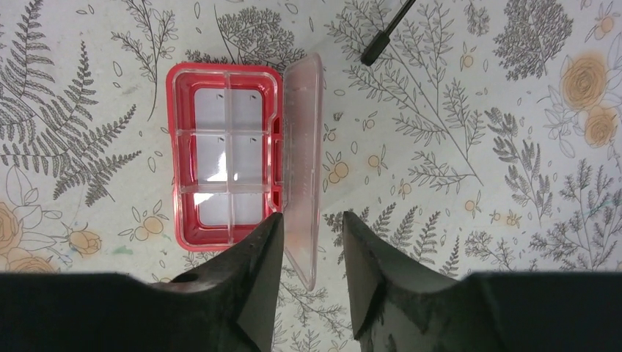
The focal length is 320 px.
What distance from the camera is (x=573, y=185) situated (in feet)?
0.849

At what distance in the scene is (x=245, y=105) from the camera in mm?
203

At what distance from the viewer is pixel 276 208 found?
20.6cm

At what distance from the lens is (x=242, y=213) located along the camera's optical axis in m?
0.218

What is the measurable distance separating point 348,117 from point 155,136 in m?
0.125

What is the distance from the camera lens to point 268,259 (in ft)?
0.343

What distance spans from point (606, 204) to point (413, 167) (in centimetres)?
18.4

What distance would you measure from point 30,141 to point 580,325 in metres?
0.255

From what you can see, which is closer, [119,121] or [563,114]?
[119,121]

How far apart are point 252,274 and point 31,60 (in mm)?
200

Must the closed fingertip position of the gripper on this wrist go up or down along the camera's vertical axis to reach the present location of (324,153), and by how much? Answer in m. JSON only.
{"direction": "up", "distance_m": 0.036}

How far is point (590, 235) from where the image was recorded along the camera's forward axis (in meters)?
0.272

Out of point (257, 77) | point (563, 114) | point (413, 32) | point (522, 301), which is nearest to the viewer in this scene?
point (522, 301)

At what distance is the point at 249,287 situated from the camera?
3.03 inches

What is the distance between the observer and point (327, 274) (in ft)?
0.784

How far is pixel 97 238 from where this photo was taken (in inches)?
8.14

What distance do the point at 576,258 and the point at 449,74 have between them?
20.4cm

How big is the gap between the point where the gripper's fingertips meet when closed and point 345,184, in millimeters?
82

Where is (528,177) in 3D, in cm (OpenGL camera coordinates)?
(17.1, 0.1, -25.0)

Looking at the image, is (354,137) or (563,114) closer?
(354,137)

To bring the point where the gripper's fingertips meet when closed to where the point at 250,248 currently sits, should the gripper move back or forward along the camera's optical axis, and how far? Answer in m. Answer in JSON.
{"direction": "back", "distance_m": 0.052}

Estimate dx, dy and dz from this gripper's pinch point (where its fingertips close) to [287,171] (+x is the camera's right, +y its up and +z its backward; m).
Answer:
(-0.016, 0.024, -0.055)

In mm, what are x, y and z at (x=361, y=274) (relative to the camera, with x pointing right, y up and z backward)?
(14, -29, -97)

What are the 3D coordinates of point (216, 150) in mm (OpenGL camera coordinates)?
(-64, 19, -206)

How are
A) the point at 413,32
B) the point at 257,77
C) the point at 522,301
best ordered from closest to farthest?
the point at 522,301
the point at 257,77
the point at 413,32

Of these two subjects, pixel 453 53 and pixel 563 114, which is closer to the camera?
pixel 453 53

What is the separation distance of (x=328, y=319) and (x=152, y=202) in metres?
0.156
